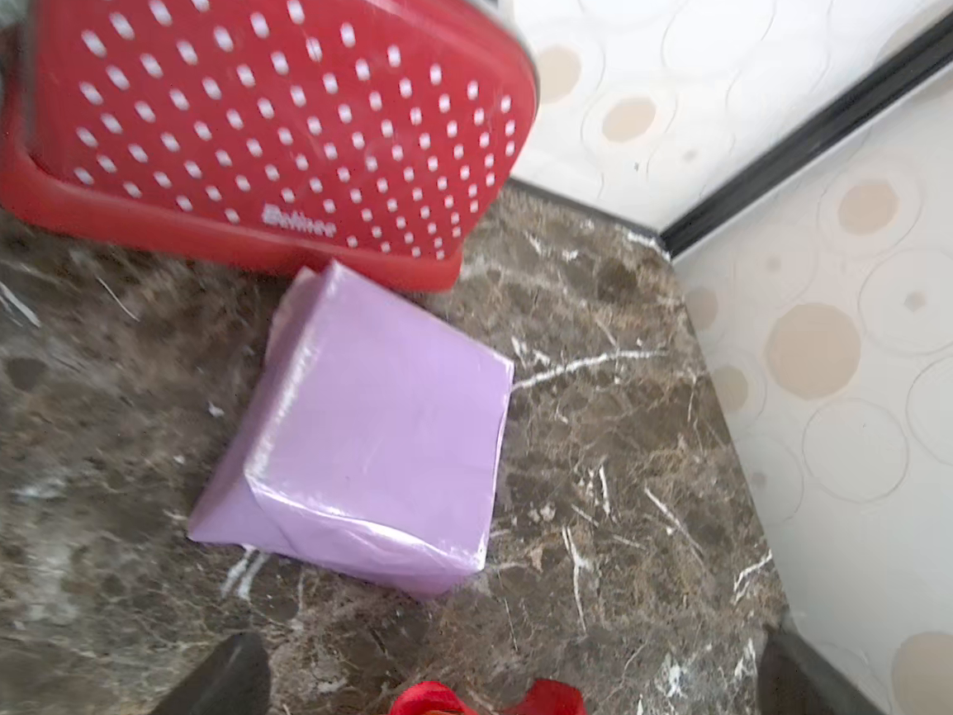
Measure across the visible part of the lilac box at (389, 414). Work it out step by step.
Real size ≈ 14.0 cm
Edge pixels: (326, 566), (431, 315)
Size in pixels = √((431 − 326)² + (566 − 315)²) = 272 px
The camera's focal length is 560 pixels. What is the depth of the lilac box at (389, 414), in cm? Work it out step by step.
Depth = focal length × real size ÷ size in pixels = 560 × 14.0 ÷ 272 = 28.8 cm
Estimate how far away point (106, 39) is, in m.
0.232
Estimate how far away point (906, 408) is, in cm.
56.8
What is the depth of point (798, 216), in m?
0.672
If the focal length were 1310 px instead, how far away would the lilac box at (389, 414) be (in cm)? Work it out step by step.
Depth = focal length × real size ÷ size in pixels = 1310 × 14.0 ÷ 272 = 67.4 cm
